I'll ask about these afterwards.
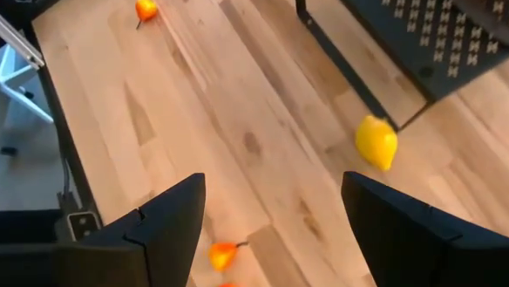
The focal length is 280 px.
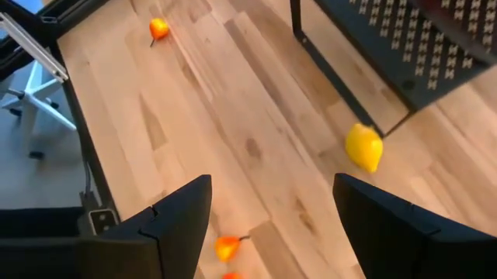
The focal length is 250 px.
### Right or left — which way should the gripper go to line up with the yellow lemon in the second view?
right

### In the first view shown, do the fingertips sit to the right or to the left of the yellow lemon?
left

